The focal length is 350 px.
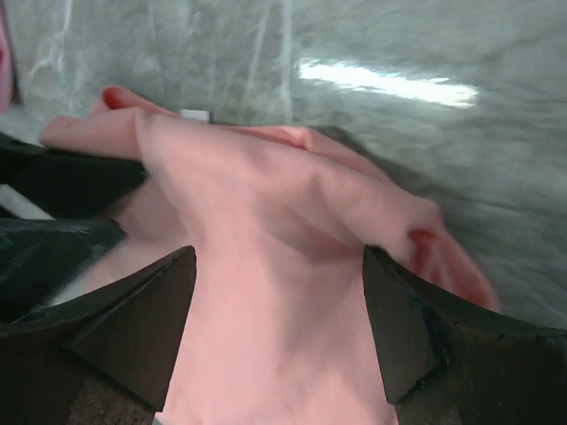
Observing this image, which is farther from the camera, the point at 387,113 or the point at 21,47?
the point at 21,47

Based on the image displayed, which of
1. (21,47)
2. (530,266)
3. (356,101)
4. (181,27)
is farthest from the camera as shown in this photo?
(21,47)

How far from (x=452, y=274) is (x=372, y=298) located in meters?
0.030

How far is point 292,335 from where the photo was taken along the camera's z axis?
0.539ft

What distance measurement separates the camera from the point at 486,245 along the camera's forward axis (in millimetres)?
125

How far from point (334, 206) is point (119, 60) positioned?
0.189 m

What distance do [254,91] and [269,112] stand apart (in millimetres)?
14

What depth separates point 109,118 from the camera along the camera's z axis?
0.694ft

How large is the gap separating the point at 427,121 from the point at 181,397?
228 mm

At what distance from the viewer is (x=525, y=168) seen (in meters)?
0.112

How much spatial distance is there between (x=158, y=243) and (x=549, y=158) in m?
0.211

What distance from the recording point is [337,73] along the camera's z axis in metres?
0.142

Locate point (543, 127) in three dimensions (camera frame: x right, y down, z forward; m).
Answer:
(0.078, -0.026, 0.107)

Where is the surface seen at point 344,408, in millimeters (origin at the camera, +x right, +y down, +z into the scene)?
(23, 86, 151)

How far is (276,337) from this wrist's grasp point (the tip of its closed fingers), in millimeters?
49

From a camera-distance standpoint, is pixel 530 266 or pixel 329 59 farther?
pixel 329 59

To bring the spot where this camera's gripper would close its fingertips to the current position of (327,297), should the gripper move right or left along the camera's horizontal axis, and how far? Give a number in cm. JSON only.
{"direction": "right", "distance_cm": 2.2}

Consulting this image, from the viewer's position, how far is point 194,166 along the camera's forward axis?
7.06 inches

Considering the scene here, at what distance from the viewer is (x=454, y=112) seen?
0.121 metres

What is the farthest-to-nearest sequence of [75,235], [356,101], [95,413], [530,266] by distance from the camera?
1. [75,235]
2. [356,101]
3. [530,266]
4. [95,413]

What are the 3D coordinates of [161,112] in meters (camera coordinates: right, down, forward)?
(-0.078, -0.059, 0.209)

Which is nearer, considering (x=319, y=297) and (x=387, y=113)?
(x=387, y=113)

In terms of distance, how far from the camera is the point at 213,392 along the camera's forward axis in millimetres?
209

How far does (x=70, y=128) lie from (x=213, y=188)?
0.119 m

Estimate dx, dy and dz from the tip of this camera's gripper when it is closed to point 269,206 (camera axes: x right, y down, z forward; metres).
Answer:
(-0.004, -0.020, 0.007)

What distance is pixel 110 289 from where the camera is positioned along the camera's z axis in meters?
0.095

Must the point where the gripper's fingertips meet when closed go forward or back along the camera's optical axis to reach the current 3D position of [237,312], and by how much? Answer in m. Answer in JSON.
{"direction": "forward", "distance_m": 0.041}
